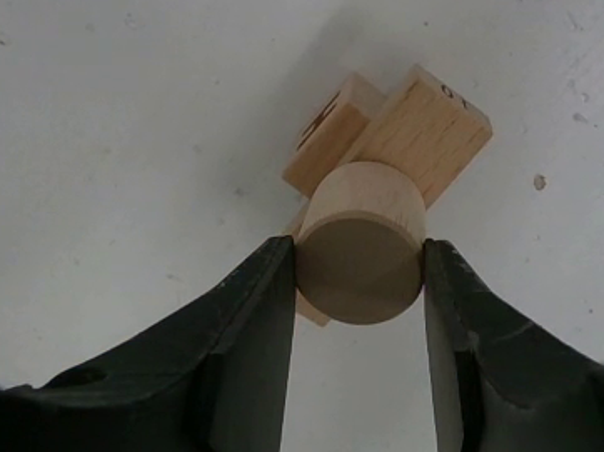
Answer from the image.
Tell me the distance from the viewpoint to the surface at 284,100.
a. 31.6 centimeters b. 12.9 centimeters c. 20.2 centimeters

c

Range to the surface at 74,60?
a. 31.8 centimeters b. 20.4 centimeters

b

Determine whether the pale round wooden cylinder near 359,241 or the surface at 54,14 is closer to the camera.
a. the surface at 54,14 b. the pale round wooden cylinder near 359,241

b

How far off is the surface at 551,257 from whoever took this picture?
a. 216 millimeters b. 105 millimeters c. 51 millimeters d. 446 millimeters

a

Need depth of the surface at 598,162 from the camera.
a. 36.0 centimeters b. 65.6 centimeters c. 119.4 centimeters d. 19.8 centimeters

d

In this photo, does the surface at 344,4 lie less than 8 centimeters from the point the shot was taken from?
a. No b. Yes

a

